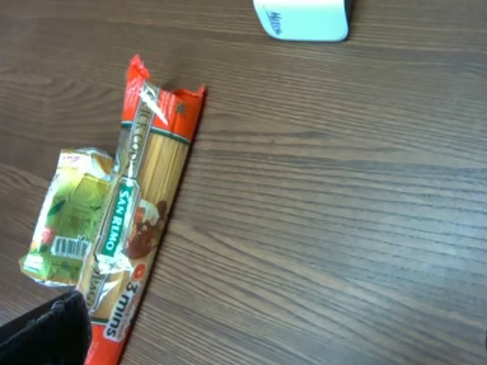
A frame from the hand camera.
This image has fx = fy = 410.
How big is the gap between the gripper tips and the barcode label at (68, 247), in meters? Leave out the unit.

0.369

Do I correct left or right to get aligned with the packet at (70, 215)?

left

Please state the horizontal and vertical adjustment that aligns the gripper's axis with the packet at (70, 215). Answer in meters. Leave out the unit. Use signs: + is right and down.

[-0.213, 0.142]

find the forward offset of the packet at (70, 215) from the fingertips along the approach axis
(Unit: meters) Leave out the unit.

0.271

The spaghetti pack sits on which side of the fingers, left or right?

left

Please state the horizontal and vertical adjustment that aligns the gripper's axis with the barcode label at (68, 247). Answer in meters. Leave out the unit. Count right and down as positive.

[-0.212, 0.166]

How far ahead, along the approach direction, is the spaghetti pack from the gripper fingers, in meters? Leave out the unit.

0.251

